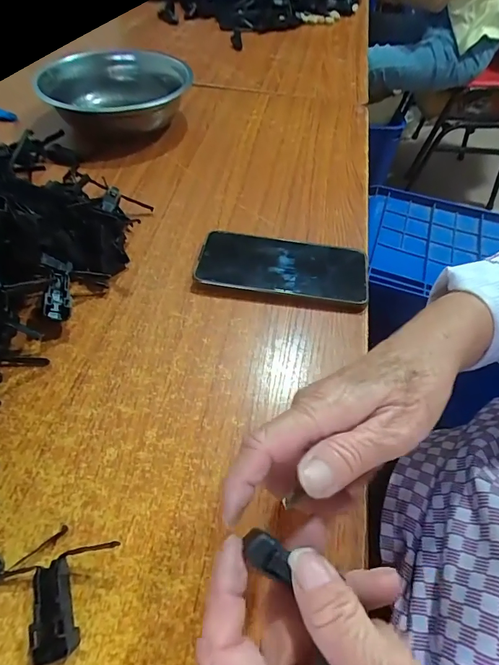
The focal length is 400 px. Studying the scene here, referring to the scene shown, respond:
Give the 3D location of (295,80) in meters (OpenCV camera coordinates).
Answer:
(0.079, -0.438, 0.686)

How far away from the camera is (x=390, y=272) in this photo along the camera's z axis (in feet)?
2.22

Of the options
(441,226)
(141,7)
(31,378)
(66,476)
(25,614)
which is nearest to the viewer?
(25,614)

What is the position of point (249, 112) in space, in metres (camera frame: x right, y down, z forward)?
(0.000, -0.333, 0.598)

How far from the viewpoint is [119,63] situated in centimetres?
59.2

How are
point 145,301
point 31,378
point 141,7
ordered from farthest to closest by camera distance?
point 141,7 > point 145,301 > point 31,378

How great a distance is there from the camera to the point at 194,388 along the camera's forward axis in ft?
1.03

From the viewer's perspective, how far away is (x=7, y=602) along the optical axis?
0.22m

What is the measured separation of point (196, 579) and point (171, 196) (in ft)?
1.30

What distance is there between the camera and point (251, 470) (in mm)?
192

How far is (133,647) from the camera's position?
0.702ft

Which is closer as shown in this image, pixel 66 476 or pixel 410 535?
pixel 66 476

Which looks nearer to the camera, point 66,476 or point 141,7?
point 66,476

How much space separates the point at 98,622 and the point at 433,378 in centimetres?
22.8

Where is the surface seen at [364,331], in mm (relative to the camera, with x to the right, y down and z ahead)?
(103, -1, 353)

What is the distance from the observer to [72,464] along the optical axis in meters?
0.27

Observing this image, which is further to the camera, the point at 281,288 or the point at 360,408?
the point at 281,288

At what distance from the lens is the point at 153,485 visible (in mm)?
267

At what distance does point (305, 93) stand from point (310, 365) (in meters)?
0.52

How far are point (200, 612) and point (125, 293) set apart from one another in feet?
0.86

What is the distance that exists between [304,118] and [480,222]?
0.44 meters

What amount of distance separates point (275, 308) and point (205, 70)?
618 millimetres

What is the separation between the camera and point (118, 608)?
0.22 meters
